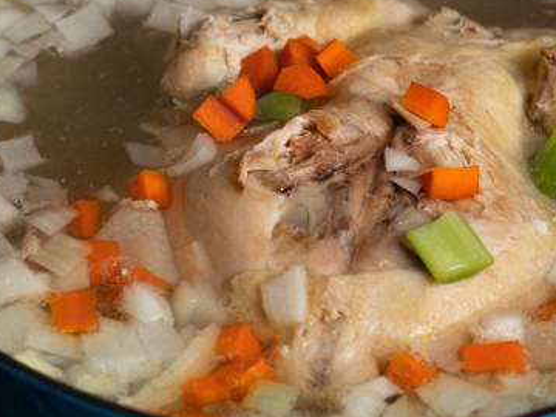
Q1. How broad is the chopped celery near (450, 247)? A rough figure will do.
A1. 17 millimeters.

Q2. Estimate how far from the lens the chopped celery near (450, 247) is. A rough figure will do.
A2. 494 millimeters.

Q3. The diced onion near (6, 281) is how far from the chopped celery near (450, 247)? A rough figure will do.
A3. 118 millimeters.

